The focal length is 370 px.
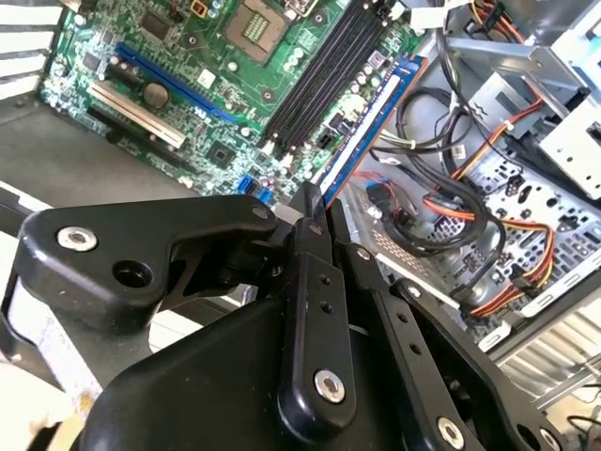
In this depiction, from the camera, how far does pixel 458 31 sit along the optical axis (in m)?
0.32

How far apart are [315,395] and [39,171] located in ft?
0.93

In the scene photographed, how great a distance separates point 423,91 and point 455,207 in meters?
0.11

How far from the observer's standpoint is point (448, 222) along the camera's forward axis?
39.7 centimetres

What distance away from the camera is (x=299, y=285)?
0.09m

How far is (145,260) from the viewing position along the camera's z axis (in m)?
0.07

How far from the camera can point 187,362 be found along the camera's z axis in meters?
0.06

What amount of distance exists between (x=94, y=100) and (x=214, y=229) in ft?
0.99

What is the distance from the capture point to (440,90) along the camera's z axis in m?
0.34

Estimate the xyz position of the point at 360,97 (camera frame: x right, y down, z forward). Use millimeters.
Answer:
(53, -111, 322)

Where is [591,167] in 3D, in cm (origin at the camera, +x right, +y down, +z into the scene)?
(17.4, -3.4, 22.0)

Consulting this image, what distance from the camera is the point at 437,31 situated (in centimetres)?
28.5

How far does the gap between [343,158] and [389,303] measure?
0.240ft

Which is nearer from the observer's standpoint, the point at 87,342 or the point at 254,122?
the point at 87,342

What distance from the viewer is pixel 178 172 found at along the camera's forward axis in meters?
0.36

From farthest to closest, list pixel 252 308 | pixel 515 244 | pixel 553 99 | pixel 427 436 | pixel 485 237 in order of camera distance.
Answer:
pixel 485 237 > pixel 515 244 > pixel 553 99 > pixel 252 308 > pixel 427 436

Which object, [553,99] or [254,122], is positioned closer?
[553,99]

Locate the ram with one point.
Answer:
[371, 116]
